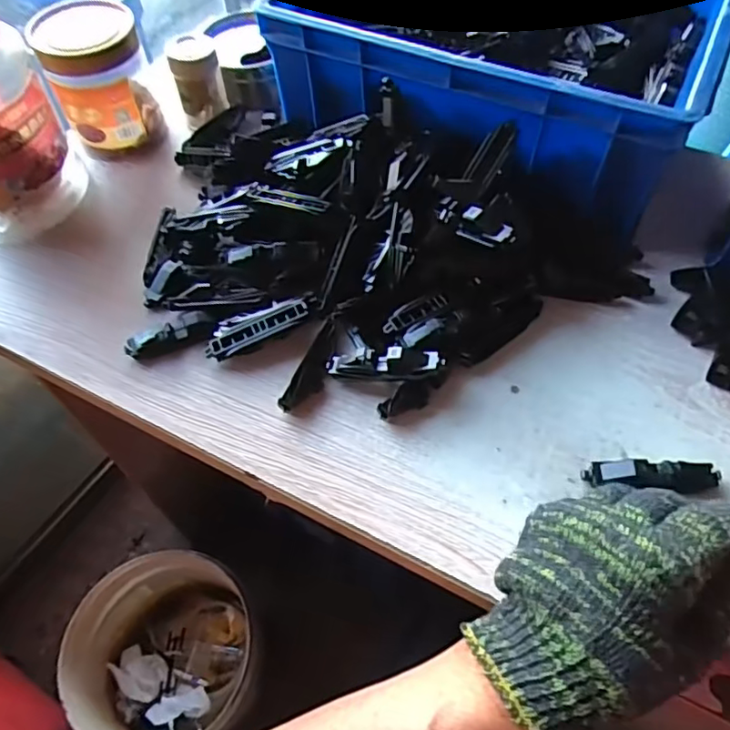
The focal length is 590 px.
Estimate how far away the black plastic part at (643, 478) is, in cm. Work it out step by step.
Edges: (583, 471), (720, 480)
Physical size ≈ 8.6 cm
Apparent size = sqrt((720 - 583)^2 + (480 - 471)^2) = 137 px
Depth = focal length * physical size / apparent size = 590 * 8.6 / 137 = 37.0 cm
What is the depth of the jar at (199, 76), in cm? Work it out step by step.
Edges: (180, 35), (206, 122)
Physical size ≈ 8.6 cm
Apparent size = sqrt((206 - 180)^2 + (122 - 35)^2) = 91 px
Depth = focal length * physical size / apparent size = 590 * 8.6 / 91 = 55.8 cm
